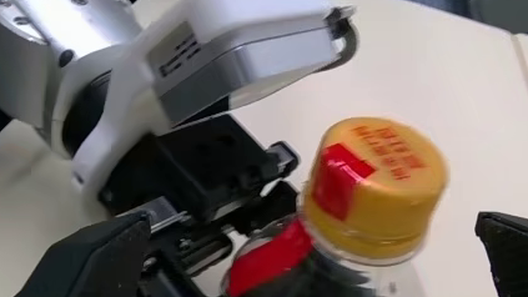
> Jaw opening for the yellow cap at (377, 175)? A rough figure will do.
Just about 3 cm.
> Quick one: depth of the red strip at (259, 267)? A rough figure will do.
About 13 cm.
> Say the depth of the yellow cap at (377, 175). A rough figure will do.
Roughly 10 cm from the viewpoint.
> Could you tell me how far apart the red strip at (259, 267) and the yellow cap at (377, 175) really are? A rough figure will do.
approx 5 cm
